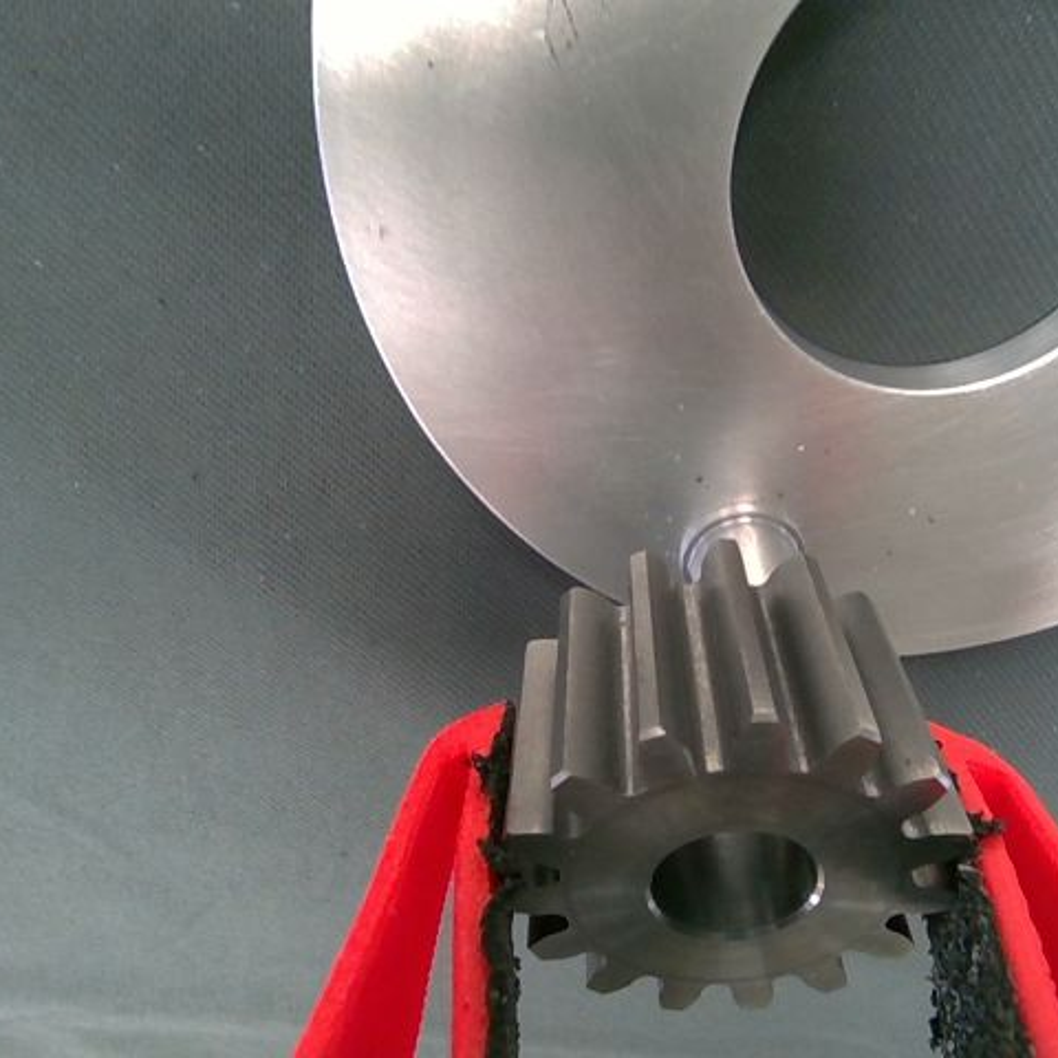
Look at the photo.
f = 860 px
> Check whether the width of the toothed steel gear is under 2 cm.
[a] No
[b] Yes
[a] No
> Find the distance between the disc and the camera.
[a] 9.0 cm
[b] 18.8 cm
[a] 9.0 cm
> Now find how far the disc near <527, 153> is from the toothed steel gear near <732, 814>.
[a] 3.5 cm
[b] 6.9 cm
[b] 6.9 cm
